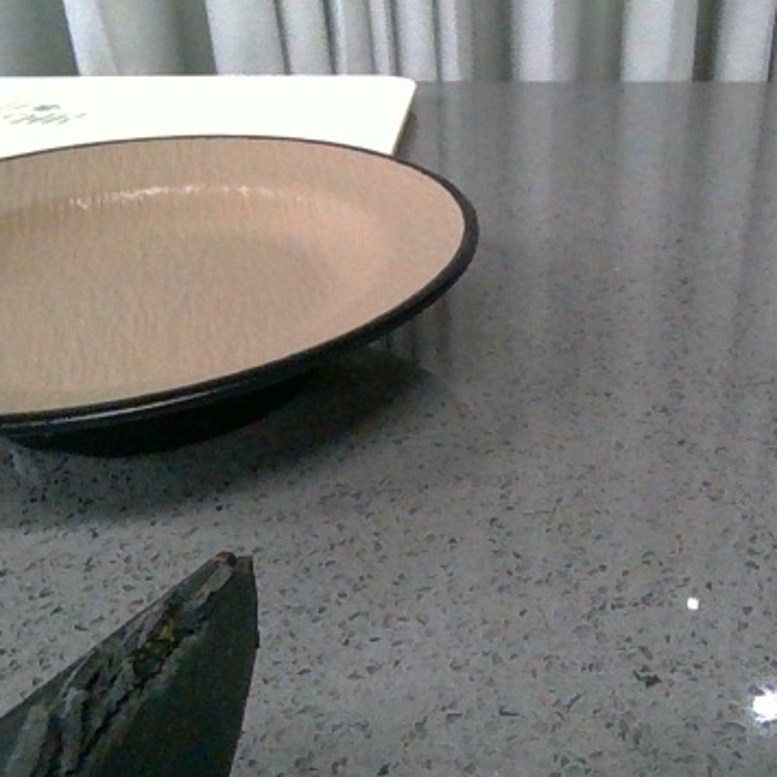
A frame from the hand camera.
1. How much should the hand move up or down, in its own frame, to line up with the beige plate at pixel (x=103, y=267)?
56 millimeters down
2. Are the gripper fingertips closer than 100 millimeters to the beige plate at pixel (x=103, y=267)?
no
